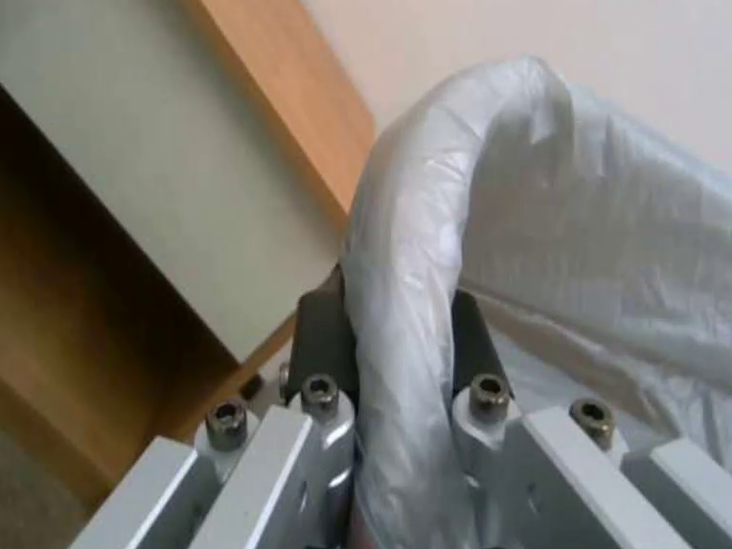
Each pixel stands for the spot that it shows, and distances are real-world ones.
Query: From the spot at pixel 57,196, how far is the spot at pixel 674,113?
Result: Approximately 34.9 inches.
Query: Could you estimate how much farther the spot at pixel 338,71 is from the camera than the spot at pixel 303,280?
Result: By about 8.8 inches.
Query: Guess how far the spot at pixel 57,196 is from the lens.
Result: 24.7 inches or so.
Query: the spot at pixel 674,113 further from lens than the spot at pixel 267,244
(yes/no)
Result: Yes.
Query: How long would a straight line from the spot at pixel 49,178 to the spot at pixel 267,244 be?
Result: Close to 17.5 inches.
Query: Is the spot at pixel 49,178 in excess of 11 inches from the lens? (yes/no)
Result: Yes.
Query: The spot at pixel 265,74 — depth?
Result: It's 14.3 inches away.
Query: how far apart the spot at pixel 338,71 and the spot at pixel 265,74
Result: About 11.1 inches.
